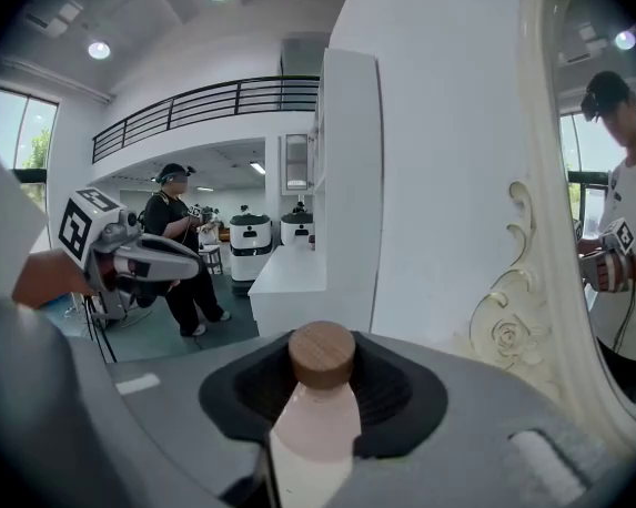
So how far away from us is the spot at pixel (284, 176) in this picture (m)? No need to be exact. The camera is 1.49 m from the spot at pixel (284, 176).
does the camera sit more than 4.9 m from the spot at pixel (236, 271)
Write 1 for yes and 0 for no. 0
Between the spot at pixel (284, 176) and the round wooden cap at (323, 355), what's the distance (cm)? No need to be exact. ~165 cm
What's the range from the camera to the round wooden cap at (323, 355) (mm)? Depth: 79 mm.
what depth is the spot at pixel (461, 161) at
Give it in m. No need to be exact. The depth is 0.26 m.
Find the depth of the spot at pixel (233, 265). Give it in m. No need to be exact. The depth is 2.01 m.
